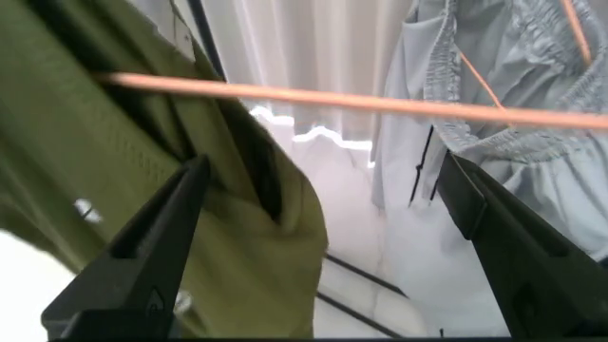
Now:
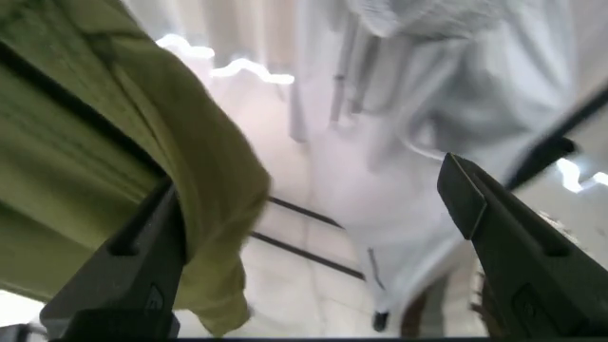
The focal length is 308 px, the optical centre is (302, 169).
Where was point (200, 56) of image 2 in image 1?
[283, 124]
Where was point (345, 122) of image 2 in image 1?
[420, 202]
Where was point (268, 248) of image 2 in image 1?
[335, 311]
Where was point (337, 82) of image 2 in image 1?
[416, 170]
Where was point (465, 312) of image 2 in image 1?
out of view
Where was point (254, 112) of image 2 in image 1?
[328, 176]
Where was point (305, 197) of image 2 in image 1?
[374, 262]
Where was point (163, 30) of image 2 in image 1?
[254, 104]
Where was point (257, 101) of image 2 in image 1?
[332, 165]
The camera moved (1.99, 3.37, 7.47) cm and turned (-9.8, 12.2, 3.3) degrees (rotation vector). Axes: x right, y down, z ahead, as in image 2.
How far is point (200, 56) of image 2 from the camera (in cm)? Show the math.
In image 1: (283, 124)
Lens distortion: small
With the camera's turn undone = (283, 124) rotated by (9.8, -12.2, -3.3) degrees = (208, 68)
Shift in y = 68 - 56 = 12 px
Pixels from centre = 68 - 169 = -101 px
Depth = (focal length * move down - pixels from centre * move ahead) / shift = (308 * 3.37 - (-101) * 7.47) / 12 = (1037.96 - (-754.47)) / 12 = 1792.43 / 12 = 149.4 cm
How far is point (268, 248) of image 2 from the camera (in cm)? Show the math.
In image 1: (335, 311)
Lens distortion: small
With the camera's turn undone = (335, 311) rotated by (9.8, -12.2, -3.3) degrees = (275, 251)
Shift in x = 275 - 268 = 7 px, too small to triangulate
Depth: about 104.5 cm
